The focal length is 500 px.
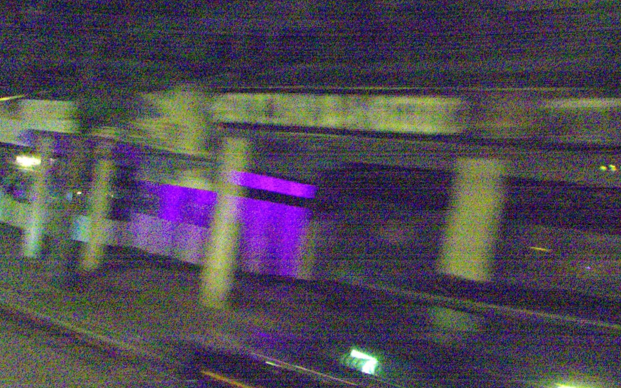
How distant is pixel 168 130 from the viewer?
1053 centimetres

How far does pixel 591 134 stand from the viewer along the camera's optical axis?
495cm

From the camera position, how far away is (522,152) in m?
5.55

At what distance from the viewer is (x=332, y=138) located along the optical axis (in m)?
7.06

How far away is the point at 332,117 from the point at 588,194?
3770 mm

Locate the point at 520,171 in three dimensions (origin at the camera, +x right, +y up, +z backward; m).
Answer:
(3.13, 0.32, -7.29)

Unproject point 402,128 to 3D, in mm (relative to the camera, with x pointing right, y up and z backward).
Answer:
(1142, 771, -6192)

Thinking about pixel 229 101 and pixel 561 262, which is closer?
pixel 561 262

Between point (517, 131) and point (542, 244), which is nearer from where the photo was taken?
point (517, 131)

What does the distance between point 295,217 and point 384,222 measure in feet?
11.8

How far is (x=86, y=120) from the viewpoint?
833cm

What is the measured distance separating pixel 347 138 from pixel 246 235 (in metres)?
5.14

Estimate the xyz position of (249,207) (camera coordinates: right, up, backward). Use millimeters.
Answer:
(-1345, -305, -11322)

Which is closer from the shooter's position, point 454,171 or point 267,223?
point 454,171

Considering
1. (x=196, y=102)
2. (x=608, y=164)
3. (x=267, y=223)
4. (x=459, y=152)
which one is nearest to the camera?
(x=608, y=164)

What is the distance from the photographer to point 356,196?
8.98 metres

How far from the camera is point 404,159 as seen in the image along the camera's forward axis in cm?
839

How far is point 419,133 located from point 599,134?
1967mm

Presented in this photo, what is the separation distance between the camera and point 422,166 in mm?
8205

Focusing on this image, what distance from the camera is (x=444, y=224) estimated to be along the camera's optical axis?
26.1 ft

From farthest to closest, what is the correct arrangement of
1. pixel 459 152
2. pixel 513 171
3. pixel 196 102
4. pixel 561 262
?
pixel 196 102 → pixel 513 171 → pixel 561 262 → pixel 459 152

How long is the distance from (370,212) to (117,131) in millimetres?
5225

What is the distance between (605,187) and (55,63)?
27.6ft
